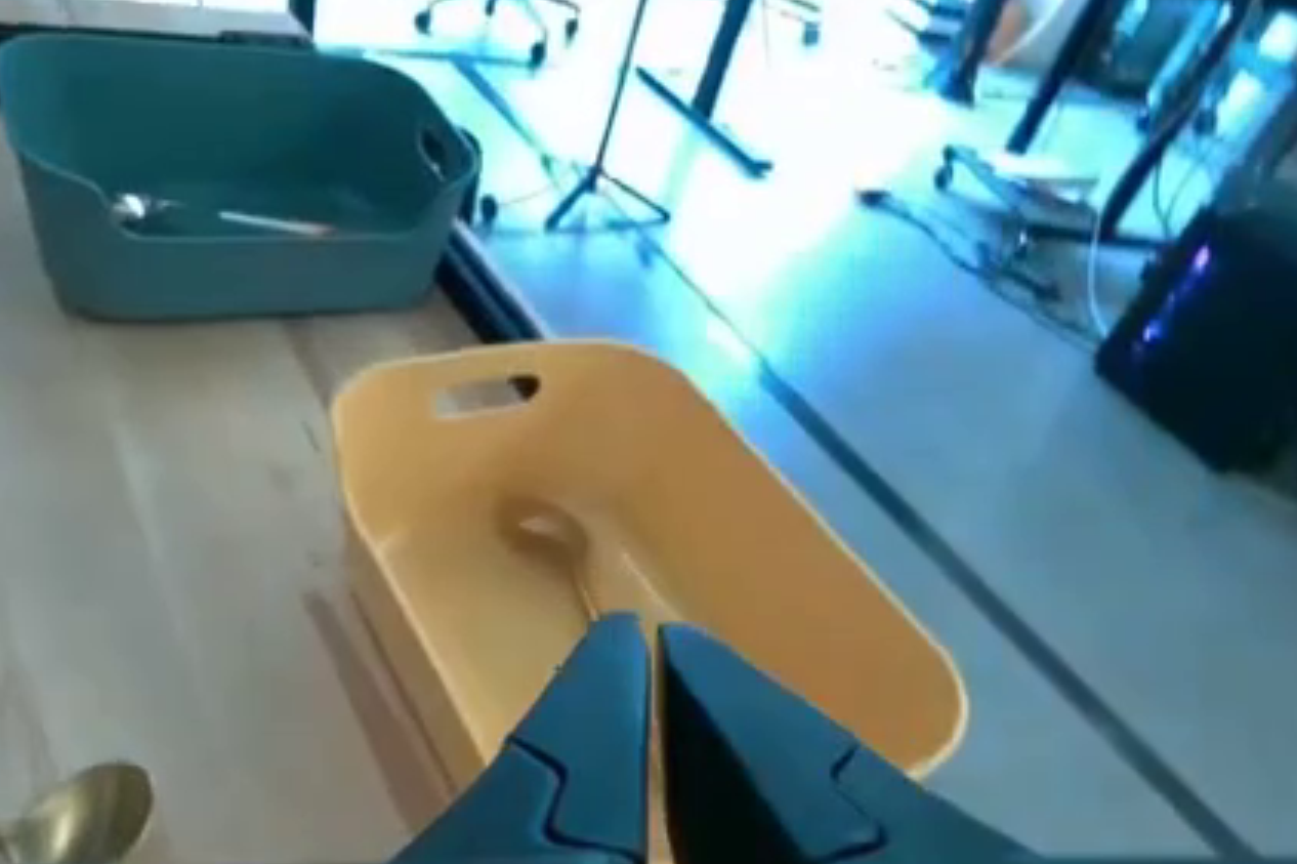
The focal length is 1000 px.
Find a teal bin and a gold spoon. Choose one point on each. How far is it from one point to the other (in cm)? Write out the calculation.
Teal bin: at (256, 136), depth ≈ 54.5 cm
Gold spoon: at (548, 533), depth ≈ 41.0 cm
Difference in the image plane ≈ 26.8 cm
Depth difference = 54.5 - 41.0 = 13.5 cm
Distance = √(difference in the image plane² + depth difference²) = √(26.8² + 13.5²) = 30.0 cm
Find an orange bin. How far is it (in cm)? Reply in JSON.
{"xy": [597, 435], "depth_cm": 41.5}
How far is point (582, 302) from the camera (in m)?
2.27
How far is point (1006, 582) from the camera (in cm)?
192.1
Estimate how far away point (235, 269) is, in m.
0.45
